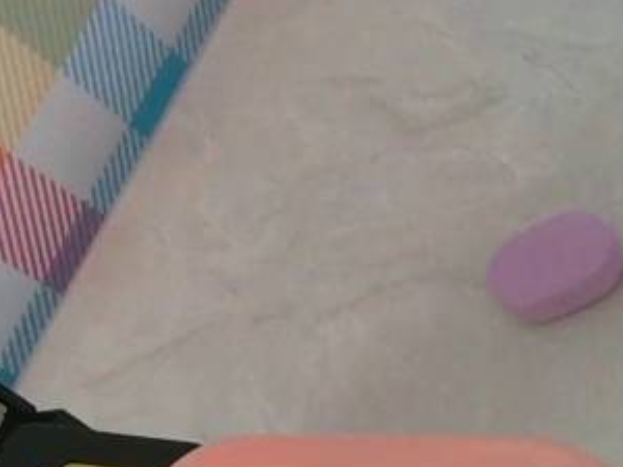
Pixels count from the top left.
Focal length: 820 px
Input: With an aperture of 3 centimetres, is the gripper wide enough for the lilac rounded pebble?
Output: Nope.
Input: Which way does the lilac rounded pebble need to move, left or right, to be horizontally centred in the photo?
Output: left
